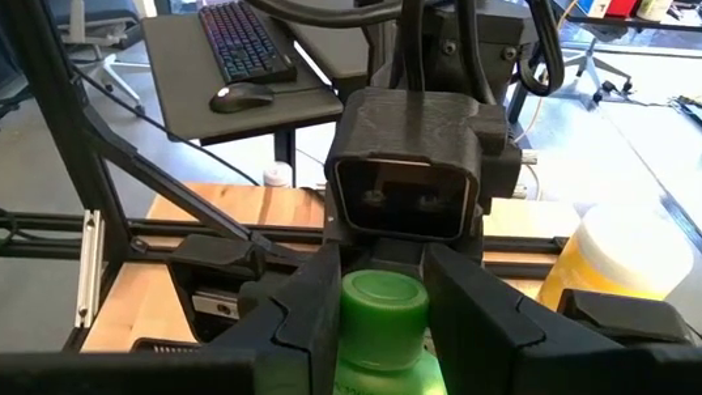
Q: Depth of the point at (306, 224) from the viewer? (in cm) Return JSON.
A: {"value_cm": 70.4}
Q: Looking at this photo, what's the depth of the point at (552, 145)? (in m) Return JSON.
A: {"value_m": 2.540}
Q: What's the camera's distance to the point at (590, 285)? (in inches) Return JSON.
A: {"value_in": 18.2}
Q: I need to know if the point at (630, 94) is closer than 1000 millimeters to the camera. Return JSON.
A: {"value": false}
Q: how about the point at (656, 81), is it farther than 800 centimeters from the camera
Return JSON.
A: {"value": false}
